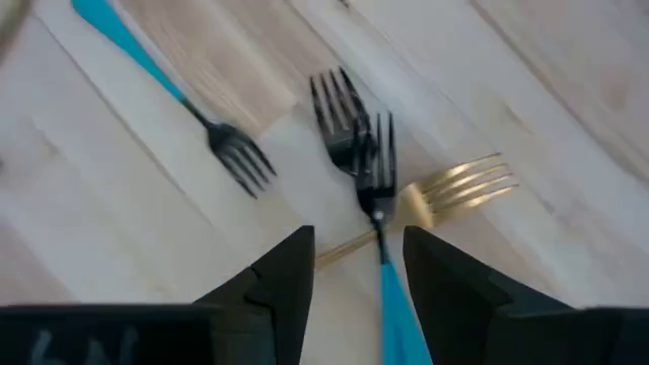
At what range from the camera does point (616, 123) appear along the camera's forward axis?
18.4 centimetres

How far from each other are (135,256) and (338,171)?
0.423ft

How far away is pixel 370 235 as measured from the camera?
18.7 centimetres

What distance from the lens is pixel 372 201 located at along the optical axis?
0.185 meters

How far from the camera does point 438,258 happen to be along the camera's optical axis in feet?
0.261

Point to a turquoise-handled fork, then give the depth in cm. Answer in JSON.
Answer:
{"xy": [377, 218], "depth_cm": 18.7}

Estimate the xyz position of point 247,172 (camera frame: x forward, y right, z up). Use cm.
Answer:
(19.1, -4.7, 0.6)

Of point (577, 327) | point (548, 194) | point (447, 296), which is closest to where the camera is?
point (577, 327)

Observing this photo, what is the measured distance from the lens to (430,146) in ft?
0.615

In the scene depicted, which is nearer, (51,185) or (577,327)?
(577,327)

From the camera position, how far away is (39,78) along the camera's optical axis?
199 millimetres

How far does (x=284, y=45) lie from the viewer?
0.194 metres

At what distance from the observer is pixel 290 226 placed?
189mm

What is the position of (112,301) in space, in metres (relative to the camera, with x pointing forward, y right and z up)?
(0.192, -0.128, -0.070)

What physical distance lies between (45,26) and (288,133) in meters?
0.165

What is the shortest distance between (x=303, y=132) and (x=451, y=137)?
8.5 centimetres

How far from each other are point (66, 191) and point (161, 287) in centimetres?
8.2

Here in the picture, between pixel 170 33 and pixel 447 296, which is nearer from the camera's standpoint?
pixel 447 296
